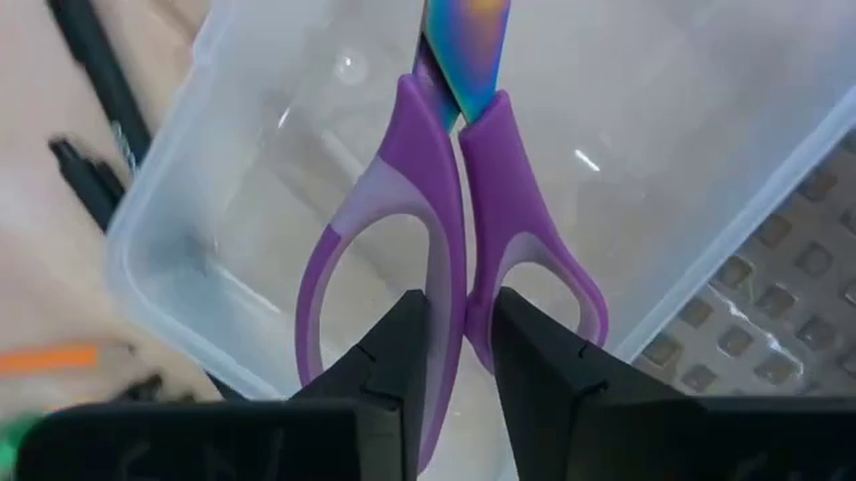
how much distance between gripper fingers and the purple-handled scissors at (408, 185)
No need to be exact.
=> 4 cm.
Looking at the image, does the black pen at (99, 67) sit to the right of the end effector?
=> No.
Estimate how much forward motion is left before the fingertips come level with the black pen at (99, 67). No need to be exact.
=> 6 cm.
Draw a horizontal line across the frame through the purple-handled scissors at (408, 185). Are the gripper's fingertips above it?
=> No.
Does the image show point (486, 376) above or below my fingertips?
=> Below.
